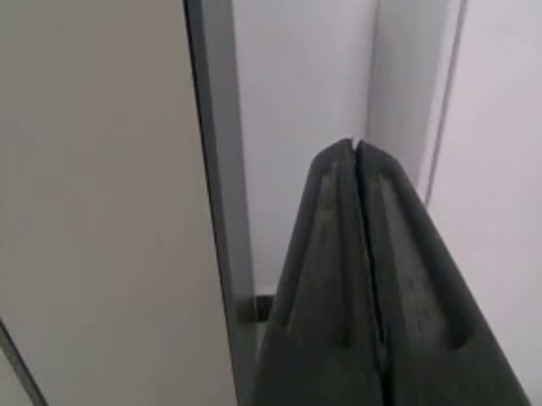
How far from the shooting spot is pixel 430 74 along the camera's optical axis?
0.495m

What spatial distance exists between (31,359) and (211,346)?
0.691ft

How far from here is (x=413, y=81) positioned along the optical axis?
557 millimetres

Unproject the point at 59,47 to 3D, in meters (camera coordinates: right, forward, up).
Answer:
(-0.156, 0.460, 0.115)

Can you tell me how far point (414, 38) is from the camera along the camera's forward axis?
542 mm

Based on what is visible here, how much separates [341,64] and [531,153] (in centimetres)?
32.2

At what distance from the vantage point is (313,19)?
742mm

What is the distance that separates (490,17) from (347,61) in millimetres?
349

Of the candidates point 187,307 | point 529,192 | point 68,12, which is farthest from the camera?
point 187,307

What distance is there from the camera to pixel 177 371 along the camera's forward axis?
2.486 feet

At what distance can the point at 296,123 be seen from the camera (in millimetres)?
848

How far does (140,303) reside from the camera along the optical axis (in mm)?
666

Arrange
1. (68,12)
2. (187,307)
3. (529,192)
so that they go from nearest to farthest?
(68,12)
(529,192)
(187,307)

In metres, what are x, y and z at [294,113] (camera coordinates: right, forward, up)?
(0.033, 0.838, 0.122)

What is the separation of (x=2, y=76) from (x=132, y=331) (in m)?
0.332

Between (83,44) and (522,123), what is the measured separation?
355mm

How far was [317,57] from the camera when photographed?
777mm

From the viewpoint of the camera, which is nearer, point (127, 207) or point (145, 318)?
point (127, 207)

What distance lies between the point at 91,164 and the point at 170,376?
0.340 metres

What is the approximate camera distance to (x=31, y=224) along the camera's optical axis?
1.913ft

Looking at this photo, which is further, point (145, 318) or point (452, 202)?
point (145, 318)

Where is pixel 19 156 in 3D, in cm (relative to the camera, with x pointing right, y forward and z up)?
(-21.1, 52.9, 3.9)

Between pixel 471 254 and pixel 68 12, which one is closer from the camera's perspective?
pixel 68 12
